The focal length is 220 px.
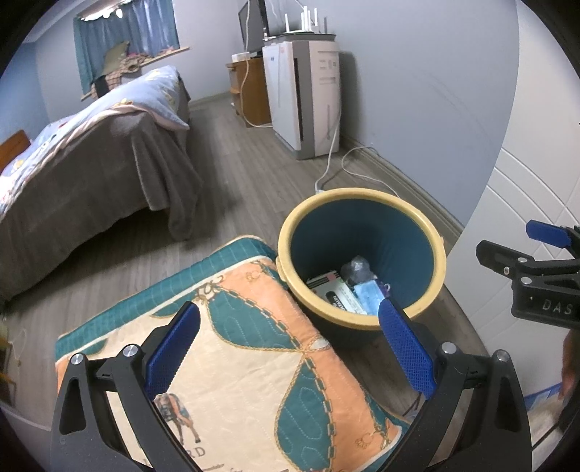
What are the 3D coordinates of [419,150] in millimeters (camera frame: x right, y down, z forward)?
(446, -308, 634)

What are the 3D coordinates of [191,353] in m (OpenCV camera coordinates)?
(-0.134, 0.153, 0.253)

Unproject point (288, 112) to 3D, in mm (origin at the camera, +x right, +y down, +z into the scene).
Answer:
(-8, -577, 894)

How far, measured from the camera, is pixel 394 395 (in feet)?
1.18

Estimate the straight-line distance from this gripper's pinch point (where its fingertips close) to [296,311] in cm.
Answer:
16.4

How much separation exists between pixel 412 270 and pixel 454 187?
0.41 m

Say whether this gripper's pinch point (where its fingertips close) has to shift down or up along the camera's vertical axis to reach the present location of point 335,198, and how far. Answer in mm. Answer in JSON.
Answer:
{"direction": "up", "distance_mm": 109}

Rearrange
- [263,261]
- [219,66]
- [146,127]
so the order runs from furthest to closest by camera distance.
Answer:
[219,66], [146,127], [263,261]

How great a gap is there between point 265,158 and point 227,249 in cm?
82.8

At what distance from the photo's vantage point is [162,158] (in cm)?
56.6

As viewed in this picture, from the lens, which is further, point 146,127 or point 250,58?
point 250,58

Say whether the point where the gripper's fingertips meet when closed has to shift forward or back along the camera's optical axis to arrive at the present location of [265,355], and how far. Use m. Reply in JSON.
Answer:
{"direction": "forward", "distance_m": 0.112}

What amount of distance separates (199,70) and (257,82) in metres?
1.79

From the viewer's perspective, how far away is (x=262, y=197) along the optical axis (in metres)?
0.84

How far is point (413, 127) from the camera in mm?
615

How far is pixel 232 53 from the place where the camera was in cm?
209.7

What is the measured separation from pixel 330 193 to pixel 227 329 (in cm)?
28.3

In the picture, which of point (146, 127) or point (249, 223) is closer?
point (146, 127)

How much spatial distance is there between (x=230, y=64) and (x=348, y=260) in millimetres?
1538

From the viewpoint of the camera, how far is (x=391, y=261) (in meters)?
0.44

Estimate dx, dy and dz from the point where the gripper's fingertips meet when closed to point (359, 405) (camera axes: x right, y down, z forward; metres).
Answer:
(0.077, 0.151, 0.061)

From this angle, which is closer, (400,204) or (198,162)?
(400,204)

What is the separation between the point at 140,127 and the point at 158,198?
0.761ft

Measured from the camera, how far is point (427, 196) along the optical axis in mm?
672

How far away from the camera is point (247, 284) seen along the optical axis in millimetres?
314

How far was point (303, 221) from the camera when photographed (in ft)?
1.22

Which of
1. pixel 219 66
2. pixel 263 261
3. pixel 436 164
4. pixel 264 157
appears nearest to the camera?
pixel 263 261
